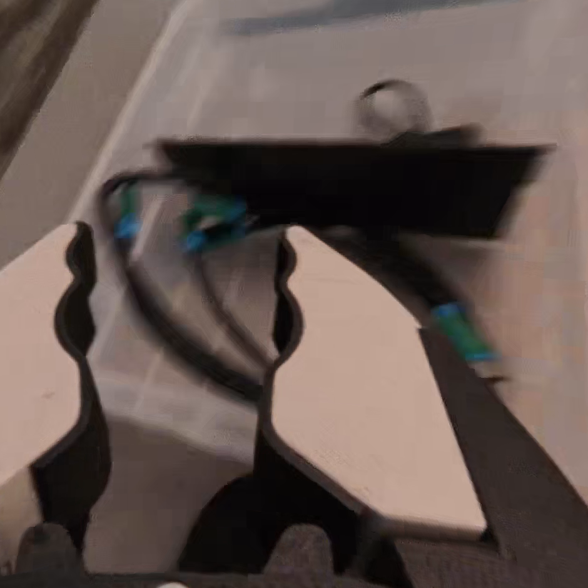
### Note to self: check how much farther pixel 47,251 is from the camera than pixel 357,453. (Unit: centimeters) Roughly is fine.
Approximately 3 cm.

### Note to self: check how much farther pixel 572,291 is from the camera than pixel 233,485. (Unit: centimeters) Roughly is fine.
Approximately 5 cm.

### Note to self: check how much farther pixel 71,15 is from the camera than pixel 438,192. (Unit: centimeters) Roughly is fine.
Approximately 169 cm.

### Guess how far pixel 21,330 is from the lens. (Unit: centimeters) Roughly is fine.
Around 8 cm.

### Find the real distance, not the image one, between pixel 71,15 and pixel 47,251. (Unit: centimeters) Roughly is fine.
roughly 240 cm

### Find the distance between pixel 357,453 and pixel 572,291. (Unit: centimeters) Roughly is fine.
I'd say 26 cm.

